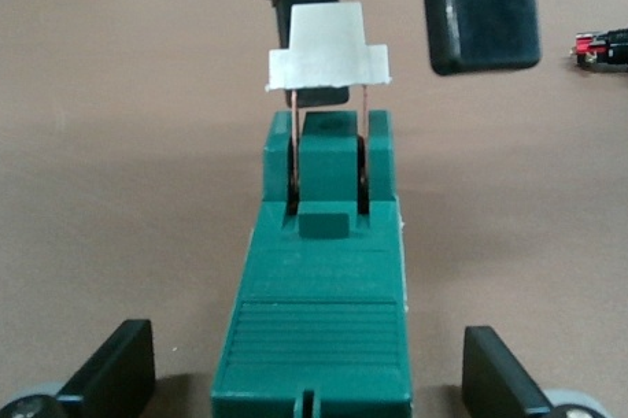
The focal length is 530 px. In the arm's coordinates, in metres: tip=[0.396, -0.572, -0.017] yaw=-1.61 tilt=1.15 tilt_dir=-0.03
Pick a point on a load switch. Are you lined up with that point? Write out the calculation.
Load switch: at (314, 324)
Spot straight below the gripper: (312, 352)
Error right in the picture ≈ 0.005 m
Error up in the picture ≈ -0.023 m, after correcting for the viewing angle (in raw pixels, the point is above the landing spot)
Picture right, in the arm's axes = (cos(yaw), sin(yaw)) = (cos(-1.61), sin(-1.61)) = (-0.039, -0.999)
Picture up, in the arm's axes = (-sin(yaw), cos(yaw)) = (0.999, -0.039)
Move = error right × picture right + error up × picture up = 0.005 × (-0.039, -0.999) + (-0.023) × (0.999, -0.039) = (-0.023, -0.004) m
Goal = tip + move = (0.396, -0.572) + (-0.023, -0.004) = (0.373, -0.576) m
Distance to move = √((-0.023)² + (-0.004)²) = 0.023 m
Lined up (within 0.02 m)? 0.023 ≥ 0.02, so no
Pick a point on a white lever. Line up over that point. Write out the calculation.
White lever: at (328, 59)
Spot straight below the gripper: (312, 352)
Error right in the picture ≈ 0.008 m
Error up in the picture ≈ 0.056 m
Picture right, in the arm's axes = (cos(yaw), sin(yaw)) = (cos(-1.61), sin(-1.61)) = (-0.039, -0.999)
Picture up, in the arm's axes = (-sin(yaw), cos(yaw)) = (0.999, -0.039)
Move = error right × picture right + error up × picture up = 0.008 × (-0.039, -0.999) + 0.056 × (0.999, -0.039) = (0.056, -0.010) m
Goal = tip + move = (0.396, -0.572) + (0.056, -0.010) = (0.452, -0.582) m
Distance to move = √(0.056² + (-0.010)²) = 0.057 m
Already lined up (within 0.02 m)? 0.057 ≥ 0.02, so no
